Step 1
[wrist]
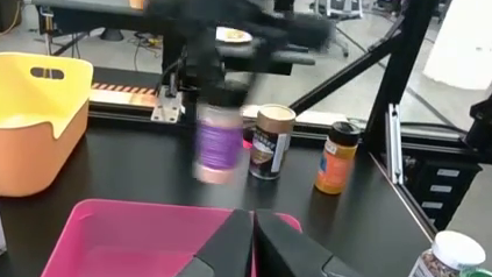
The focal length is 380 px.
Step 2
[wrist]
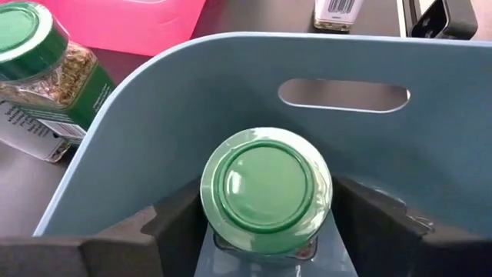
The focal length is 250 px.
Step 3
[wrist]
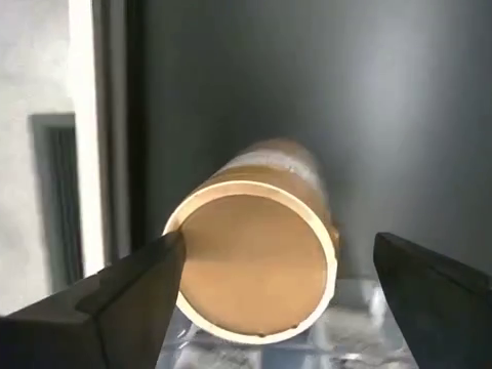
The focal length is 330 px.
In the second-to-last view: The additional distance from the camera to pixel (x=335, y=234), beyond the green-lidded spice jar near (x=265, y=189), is 9.6 centimeters.
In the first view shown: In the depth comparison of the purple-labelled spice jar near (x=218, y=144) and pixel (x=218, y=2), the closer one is pixel (x=218, y=2).
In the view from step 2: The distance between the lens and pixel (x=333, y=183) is 10.1 centimeters.
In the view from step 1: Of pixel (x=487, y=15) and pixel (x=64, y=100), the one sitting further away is pixel (x=487, y=15).
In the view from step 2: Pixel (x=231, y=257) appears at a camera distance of 17.4 centimeters.
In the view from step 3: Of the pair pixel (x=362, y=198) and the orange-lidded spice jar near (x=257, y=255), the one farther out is pixel (x=362, y=198).
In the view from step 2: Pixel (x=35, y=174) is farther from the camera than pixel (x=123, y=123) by 10.1 centimeters.
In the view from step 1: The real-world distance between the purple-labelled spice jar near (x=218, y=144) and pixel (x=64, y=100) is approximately 41.5 centimeters.
